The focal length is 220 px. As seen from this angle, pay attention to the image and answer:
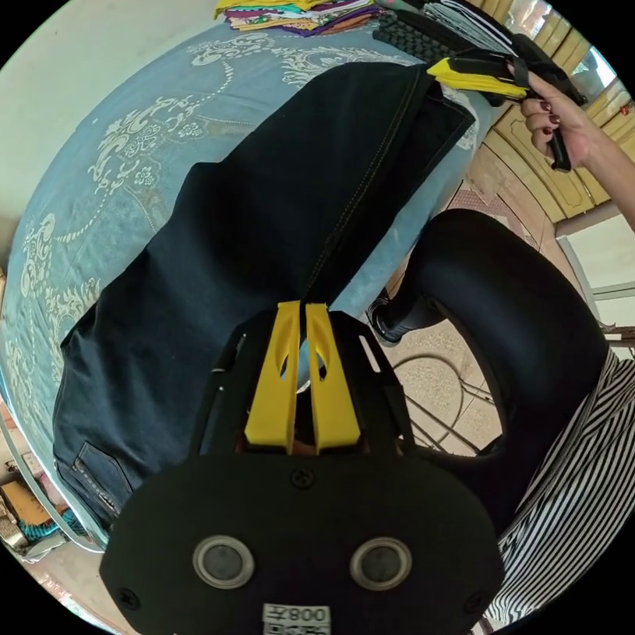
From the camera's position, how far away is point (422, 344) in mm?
1062

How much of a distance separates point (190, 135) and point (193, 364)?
1.735ft

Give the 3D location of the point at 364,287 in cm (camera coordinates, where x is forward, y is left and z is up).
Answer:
(35.0, -7.6, 4.9)

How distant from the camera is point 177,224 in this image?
1.000 feet

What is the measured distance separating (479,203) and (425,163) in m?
1.29

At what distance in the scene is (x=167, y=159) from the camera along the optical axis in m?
0.36

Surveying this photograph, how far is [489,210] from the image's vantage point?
115.2 centimetres

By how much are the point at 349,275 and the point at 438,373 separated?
1016 mm

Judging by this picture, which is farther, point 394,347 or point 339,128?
point 394,347

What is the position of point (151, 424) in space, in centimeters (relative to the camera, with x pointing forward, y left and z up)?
(32.1, 32.0, -21.2)

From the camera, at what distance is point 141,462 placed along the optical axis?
0.32m

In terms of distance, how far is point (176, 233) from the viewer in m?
0.31

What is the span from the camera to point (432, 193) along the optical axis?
0.37 m

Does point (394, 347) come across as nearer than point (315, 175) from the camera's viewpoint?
No

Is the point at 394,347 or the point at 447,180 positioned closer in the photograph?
the point at 447,180

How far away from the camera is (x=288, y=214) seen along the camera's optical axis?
13.05 inches

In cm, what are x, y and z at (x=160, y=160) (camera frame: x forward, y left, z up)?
(35.7, 37.4, 37.7)

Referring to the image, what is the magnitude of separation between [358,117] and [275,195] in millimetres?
262

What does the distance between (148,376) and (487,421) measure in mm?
1653

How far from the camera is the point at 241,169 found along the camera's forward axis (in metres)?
0.33

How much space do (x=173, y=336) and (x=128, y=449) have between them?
30.6cm
